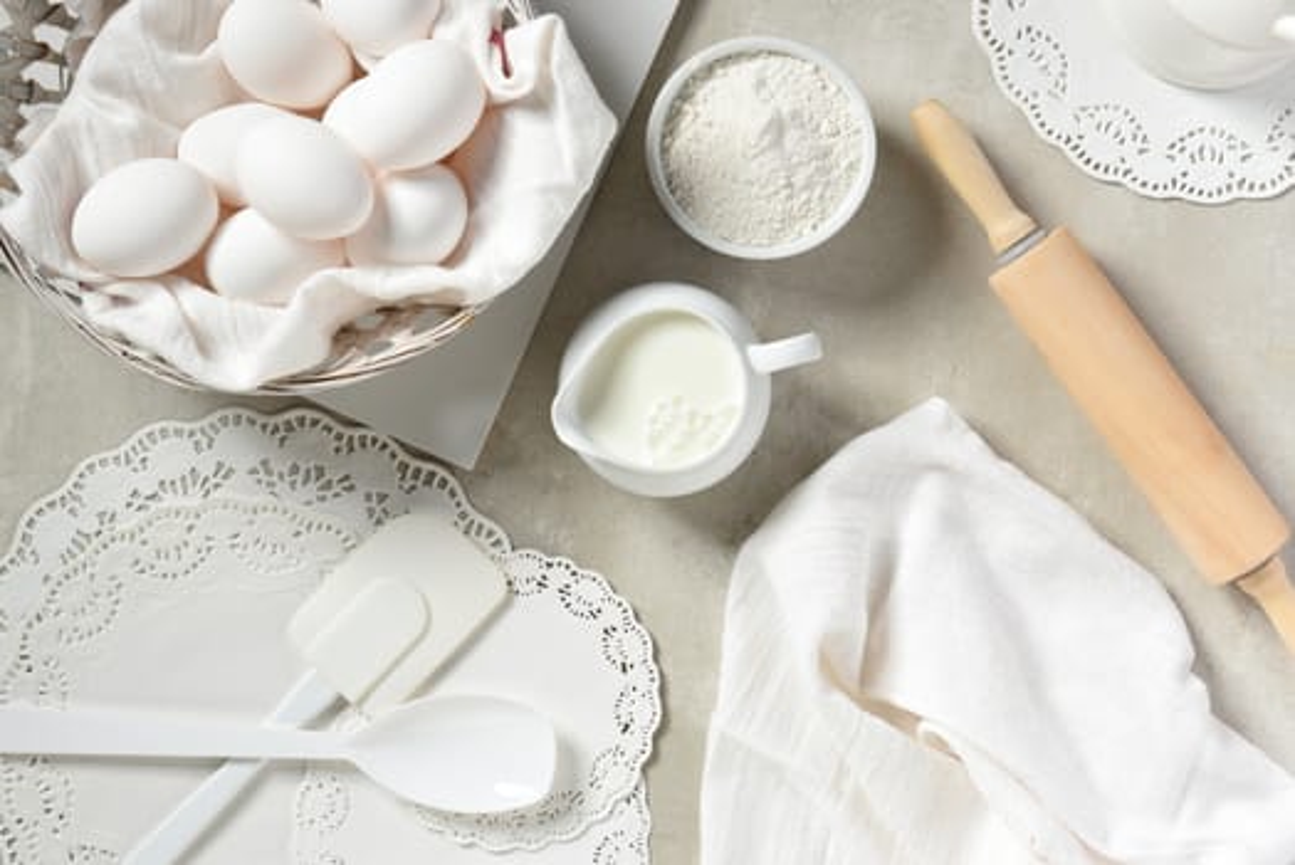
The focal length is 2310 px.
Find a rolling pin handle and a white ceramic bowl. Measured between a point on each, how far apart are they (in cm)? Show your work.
Rolling pin handle: pixel (972, 176), depth ≈ 92.9 cm
White ceramic bowl: pixel (757, 48), depth ≈ 92.9 cm
Offset across the image ≈ 10.1 cm
Depth offset = 92.9 − 92.9 = 0.0 cm
Straight-line distance = √(offset across the image² + depth offset²) = √(10.1² + 0.0²) = 10.1 cm
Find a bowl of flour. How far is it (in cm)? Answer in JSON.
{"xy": [759, 147], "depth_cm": 91.7}
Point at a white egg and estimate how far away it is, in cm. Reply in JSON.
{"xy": [411, 107], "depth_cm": 84.9}
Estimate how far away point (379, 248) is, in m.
0.88
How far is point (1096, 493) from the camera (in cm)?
96.7
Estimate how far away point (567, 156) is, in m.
0.87
